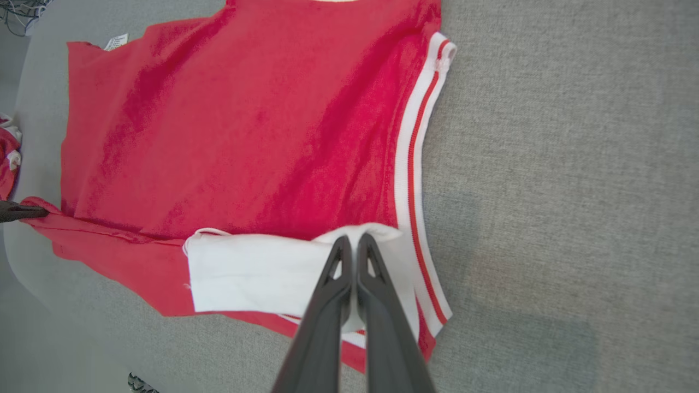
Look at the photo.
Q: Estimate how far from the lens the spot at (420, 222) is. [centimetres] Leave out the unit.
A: 14.9
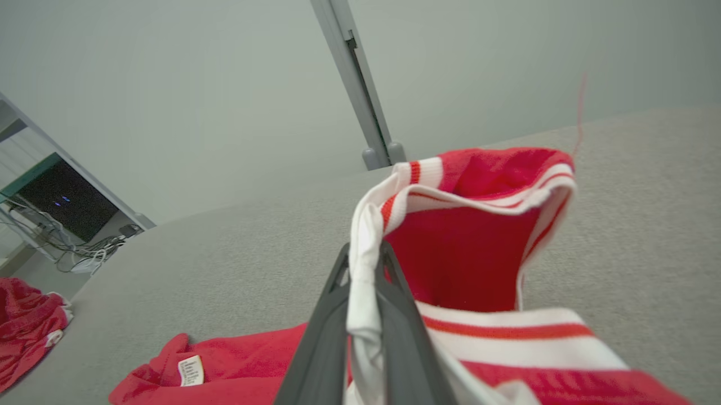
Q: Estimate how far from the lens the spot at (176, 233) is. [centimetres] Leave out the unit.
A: 50.2
